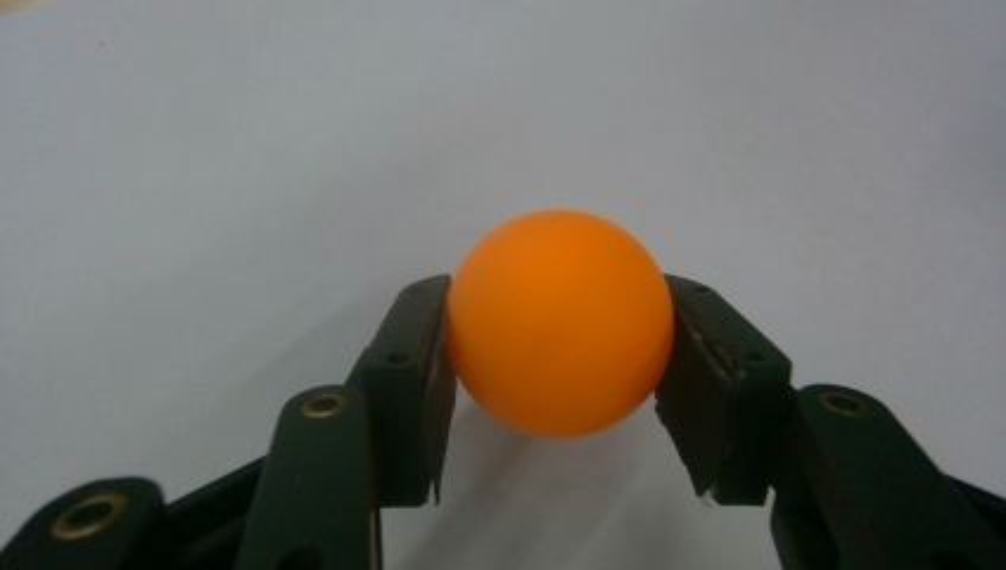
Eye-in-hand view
**Question:** Jaw opening for the orange ball seen at <561, 309>?
[A] 0.04 metres
[B] 0.06 metres
[C] 0.02 metres
**Answer:** A

**Question:** How far off is the orange ball seen at <561, 309> from whoever took this picture?
[A] 0.08 metres
[B] 0.15 metres
**Answer:** A

